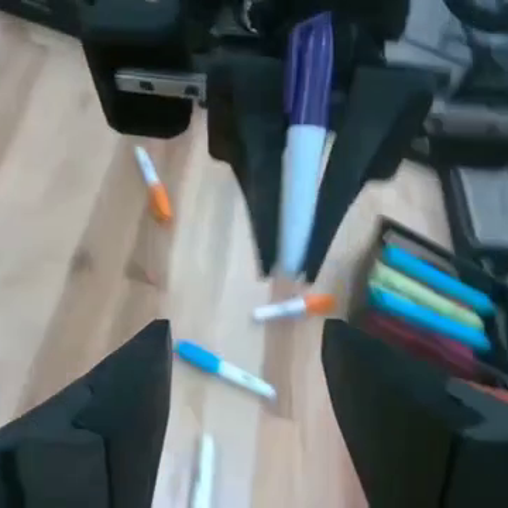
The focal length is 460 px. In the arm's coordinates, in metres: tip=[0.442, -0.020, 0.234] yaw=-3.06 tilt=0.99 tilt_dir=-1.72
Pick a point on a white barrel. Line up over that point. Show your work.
White barrel: at (294, 198)
Where the gripper would land: (97, 478)
Offset right in the image ≈ 0.019 m
Offset up in the image ≈ 0.049 m
Image right, in the arm's axes = (cos(yaw), sin(yaw)) = (cos(-3.06), sin(-3.06)) = (-0.997, -0.082)
Image up, in the arm's axes = (-sin(yaw), cos(yaw)) = (0.082, -0.997)
Move = offset right × image right + offset up × image up = 0.019 × (-0.997, -0.082) + 0.049 × (0.082, -0.997) = (-0.015, -0.050) m
Target = tip + move = (0.442, -0.020) + (-0.015, -0.050) = (0.427, -0.070) m
Length of the move = √((-0.015)² + (-0.050)²) = 0.052 m
Lined up before moving (within 0.02 m)? 0.052 ≥ 0.02, so no
